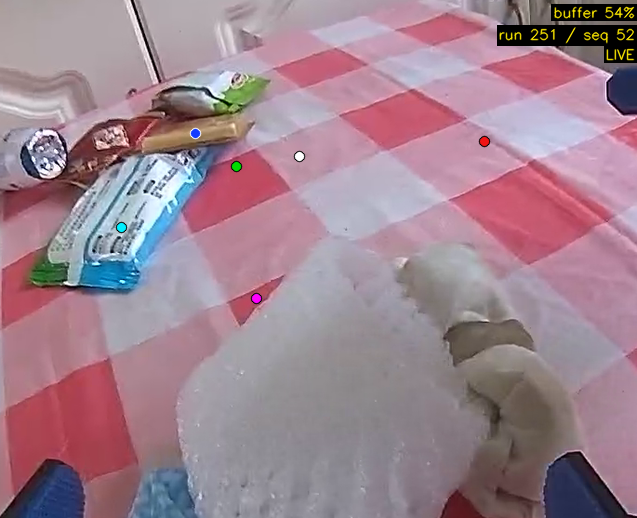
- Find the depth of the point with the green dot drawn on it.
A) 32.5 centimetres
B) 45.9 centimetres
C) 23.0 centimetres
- A)
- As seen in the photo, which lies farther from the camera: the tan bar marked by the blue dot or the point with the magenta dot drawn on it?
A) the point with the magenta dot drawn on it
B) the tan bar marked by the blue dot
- B)
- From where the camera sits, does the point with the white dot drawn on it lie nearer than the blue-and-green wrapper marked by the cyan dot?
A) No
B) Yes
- A)
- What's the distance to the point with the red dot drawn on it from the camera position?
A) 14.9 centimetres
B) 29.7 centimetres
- B)
